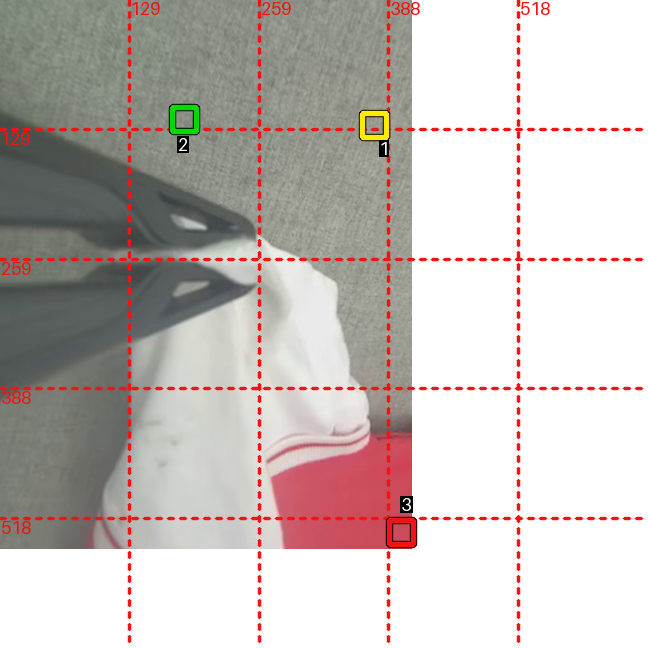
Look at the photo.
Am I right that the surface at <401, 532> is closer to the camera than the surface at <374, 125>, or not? No.
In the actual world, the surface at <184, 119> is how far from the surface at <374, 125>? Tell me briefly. They're about 2.9 inches apart.
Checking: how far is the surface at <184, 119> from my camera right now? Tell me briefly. Estimated at 6.2 inches.
